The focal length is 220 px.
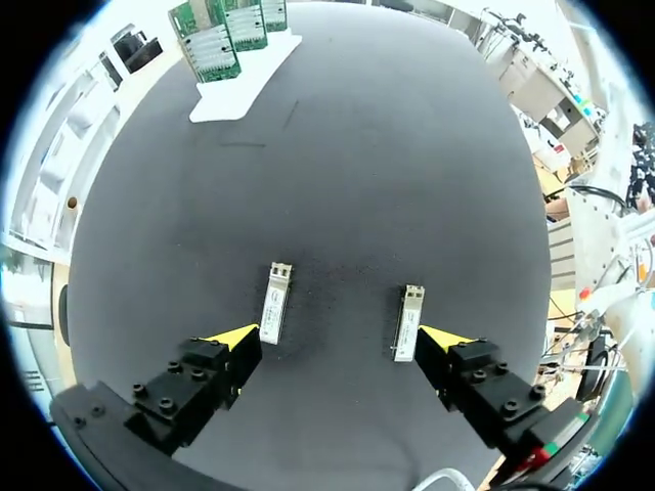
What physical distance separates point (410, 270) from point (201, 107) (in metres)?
0.29

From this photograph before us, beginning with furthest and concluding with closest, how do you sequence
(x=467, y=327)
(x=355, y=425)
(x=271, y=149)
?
(x=271, y=149) > (x=467, y=327) > (x=355, y=425)

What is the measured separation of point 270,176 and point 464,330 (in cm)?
20.8

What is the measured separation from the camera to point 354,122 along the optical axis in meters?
0.18

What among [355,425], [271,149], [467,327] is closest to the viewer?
[355,425]

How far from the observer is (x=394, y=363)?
0.14m

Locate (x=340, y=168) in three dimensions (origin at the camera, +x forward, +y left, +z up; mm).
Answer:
(173, -2, 69)

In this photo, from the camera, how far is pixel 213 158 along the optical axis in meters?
0.17

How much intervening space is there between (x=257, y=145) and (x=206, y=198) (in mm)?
68

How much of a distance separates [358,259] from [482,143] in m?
0.21

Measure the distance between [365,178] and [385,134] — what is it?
0.192 ft

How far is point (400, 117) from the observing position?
0.19 metres

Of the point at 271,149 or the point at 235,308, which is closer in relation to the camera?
the point at 235,308

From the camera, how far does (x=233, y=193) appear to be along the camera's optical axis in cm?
16.3

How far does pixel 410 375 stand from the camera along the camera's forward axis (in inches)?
5.47

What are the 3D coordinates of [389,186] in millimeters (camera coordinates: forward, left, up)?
(171, -43, 53)

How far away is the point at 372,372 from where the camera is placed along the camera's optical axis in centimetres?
13.9

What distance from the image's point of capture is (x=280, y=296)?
140mm

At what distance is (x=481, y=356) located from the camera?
6.1 centimetres

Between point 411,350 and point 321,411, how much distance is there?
0.08m

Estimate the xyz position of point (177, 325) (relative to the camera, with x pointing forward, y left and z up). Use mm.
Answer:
(135, 134, -63)

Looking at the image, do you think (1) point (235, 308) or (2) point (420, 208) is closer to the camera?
(1) point (235, 308)

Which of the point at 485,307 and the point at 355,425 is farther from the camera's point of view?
the point at 485,307
